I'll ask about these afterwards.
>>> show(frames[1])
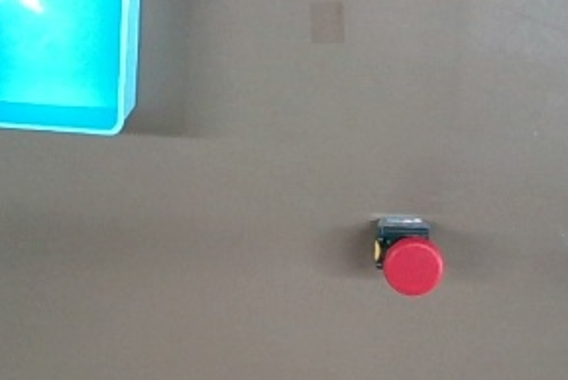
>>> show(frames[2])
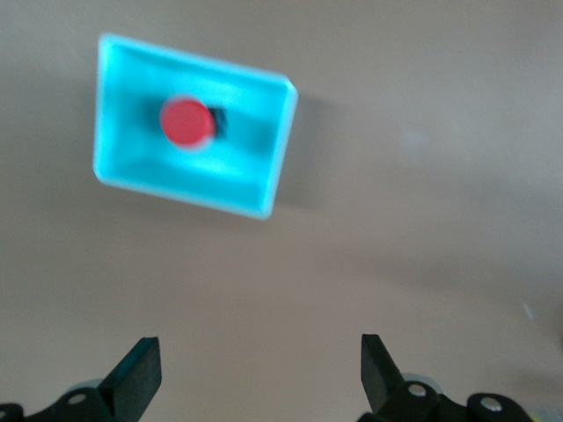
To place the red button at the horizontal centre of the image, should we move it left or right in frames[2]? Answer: Right.
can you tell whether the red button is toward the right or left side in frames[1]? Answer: Right.
